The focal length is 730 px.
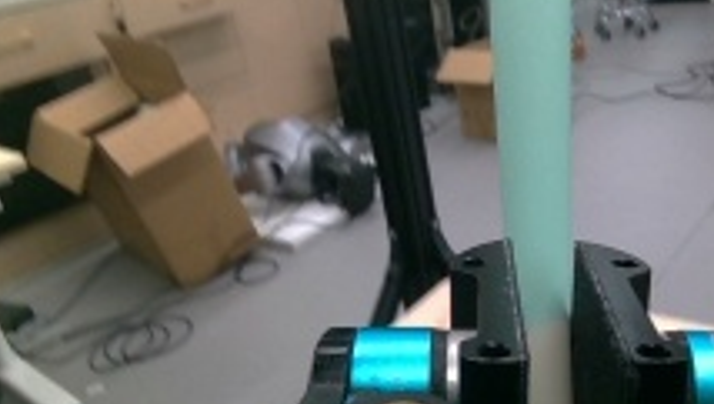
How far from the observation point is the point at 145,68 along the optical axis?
2318mm

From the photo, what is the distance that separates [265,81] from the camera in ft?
10.208

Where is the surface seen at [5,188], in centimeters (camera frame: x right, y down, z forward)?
(-109.7, -3.2, 251.0)

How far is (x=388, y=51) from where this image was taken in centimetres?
134.3

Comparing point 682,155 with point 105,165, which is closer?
point 105,165

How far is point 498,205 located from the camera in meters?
2.465

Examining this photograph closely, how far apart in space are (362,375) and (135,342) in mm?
2056

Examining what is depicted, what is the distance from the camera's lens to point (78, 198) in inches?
105.36

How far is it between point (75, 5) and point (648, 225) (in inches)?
77.06

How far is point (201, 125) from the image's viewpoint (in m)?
2.145

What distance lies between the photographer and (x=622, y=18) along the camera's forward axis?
4.449 meters

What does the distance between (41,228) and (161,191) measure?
0.671 m

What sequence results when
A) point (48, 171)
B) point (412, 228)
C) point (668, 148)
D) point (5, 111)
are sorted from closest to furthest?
point (412, 228), point (48, 171), point (5, 111), point (668, 148)

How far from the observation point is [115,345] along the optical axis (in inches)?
79.93

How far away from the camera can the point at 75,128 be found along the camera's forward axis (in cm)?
229.7

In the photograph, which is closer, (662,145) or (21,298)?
(21,298)

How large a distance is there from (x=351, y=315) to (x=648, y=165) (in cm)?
131.5

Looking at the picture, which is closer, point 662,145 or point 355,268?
point 355,268

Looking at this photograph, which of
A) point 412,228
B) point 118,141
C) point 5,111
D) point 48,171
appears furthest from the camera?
point 5,111

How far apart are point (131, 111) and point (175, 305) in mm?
645

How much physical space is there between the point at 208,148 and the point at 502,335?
217.4cm

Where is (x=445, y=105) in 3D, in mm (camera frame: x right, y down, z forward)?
(432, -457, 3494)

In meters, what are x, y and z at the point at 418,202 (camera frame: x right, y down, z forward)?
(0.128, 0.002, 1.461)
